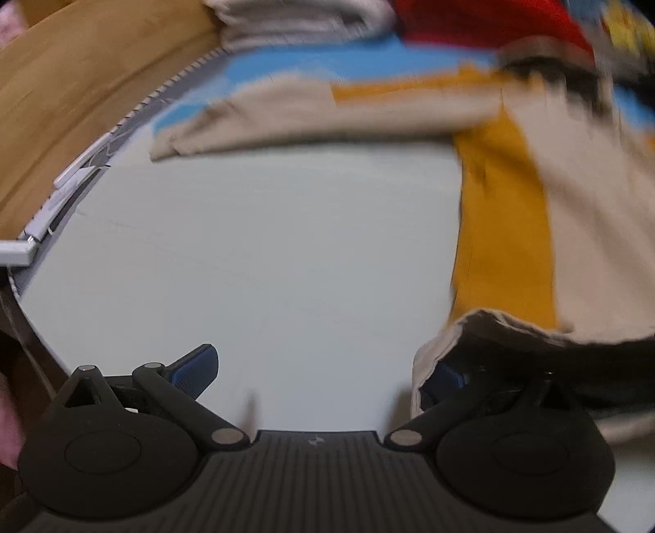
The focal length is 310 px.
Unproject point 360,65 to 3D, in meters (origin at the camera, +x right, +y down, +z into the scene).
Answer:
(0.090, -0.457, 0.554)

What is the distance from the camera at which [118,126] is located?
61.4 cm

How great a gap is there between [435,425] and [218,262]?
27.8 centimetres

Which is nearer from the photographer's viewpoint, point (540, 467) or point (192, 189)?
point (540, 467)

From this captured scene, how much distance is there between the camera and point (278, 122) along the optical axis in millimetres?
380

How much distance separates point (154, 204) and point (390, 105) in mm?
344

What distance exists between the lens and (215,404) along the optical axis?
0.224m

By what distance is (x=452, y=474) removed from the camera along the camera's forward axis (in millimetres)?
46

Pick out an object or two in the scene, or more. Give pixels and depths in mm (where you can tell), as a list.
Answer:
- red garment (491, 29)
- pale bed sheet (266, 254): 298 mm

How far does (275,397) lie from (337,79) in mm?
572

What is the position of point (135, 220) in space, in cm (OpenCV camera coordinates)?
(-26.0, -7.7, 37.4)

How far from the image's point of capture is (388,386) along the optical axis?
21.1 cm

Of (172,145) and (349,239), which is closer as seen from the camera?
(349,239)

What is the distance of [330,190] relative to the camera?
0.333 meters

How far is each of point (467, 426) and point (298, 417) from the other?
0.172 metres

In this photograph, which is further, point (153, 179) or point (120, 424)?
point (153, 179)

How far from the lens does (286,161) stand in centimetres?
37.8

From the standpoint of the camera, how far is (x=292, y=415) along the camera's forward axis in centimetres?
21.2
